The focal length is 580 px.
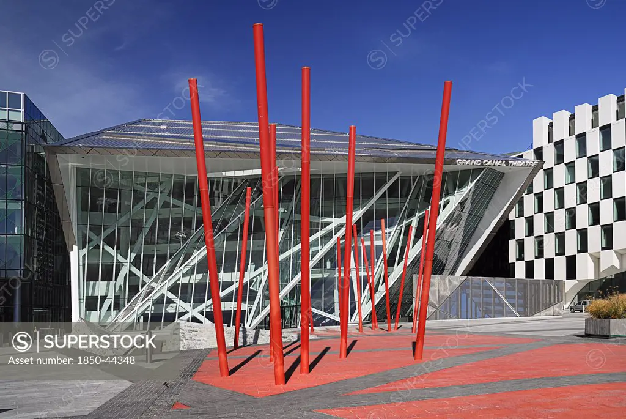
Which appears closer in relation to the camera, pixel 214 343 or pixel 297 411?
pixel 297 411

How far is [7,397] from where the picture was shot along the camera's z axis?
1153 cm

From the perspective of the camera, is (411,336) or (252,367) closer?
(252,367)

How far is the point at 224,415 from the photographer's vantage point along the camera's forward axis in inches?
352

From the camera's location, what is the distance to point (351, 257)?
3575 cm

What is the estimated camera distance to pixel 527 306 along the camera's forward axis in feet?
138

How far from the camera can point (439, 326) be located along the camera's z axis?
30703 mm

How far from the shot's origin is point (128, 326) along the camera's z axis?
1194 inches

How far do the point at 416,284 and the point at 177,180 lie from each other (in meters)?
15.6

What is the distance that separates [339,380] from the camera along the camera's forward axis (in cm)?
1216

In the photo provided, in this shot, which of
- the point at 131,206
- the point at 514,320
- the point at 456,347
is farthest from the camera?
the point at 514,320

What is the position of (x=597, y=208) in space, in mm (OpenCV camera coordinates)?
(27919, -120, 56688)

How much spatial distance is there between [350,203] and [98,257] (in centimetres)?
2073

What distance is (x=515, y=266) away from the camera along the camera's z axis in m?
66.8

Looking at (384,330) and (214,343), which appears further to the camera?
(384,330)

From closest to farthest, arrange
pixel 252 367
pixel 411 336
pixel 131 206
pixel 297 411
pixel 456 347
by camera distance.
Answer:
pixel 297 411 < pixel 252 367 < pixel 456 347 < pixel 411 336 < pixel 131 206

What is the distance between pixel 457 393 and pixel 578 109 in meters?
55.5

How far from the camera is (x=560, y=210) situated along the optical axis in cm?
6088

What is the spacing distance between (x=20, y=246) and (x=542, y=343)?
34253mm

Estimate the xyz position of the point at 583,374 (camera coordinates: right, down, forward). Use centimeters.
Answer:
(558, 341, 1192)

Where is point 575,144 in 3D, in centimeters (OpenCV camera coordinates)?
(2667, -664, 5869)

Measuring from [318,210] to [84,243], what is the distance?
1342cm

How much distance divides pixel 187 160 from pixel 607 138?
4324cm
